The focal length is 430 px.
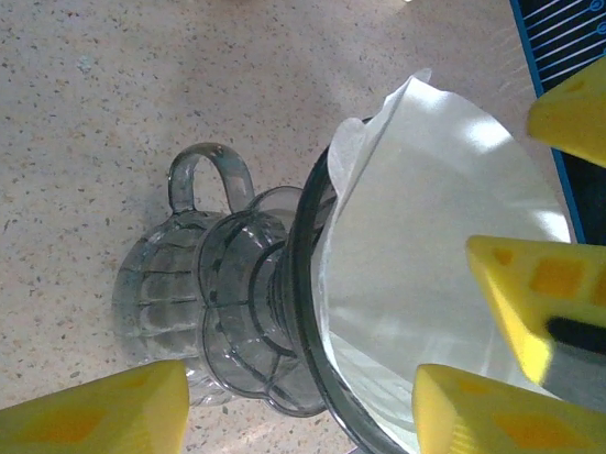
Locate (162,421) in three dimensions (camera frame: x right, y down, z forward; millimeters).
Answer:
(-26, 36, 77)

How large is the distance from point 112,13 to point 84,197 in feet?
0.403

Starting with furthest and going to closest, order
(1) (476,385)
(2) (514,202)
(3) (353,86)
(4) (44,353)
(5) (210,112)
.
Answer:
(3) (353,86), (5) (210,112), (4) (44,353), (2) (514,202), (1) (476,385)

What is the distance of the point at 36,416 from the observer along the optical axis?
0.215ft

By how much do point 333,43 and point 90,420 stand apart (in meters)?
0.385

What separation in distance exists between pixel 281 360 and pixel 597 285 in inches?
4.20

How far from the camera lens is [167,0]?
0.960 feet

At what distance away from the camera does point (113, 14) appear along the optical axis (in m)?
0.266

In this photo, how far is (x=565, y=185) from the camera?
66.7 centimetres

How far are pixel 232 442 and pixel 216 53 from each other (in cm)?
26.3

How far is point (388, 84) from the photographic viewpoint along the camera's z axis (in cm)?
43.1

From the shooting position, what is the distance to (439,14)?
1.720 ft

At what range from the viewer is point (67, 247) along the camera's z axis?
0.223 m

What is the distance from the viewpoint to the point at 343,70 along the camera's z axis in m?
0.392

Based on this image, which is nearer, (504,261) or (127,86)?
(504,261)

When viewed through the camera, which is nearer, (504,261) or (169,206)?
(504,261)

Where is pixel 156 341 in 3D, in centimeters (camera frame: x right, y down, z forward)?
(-7.0, 5.5, 20.3)
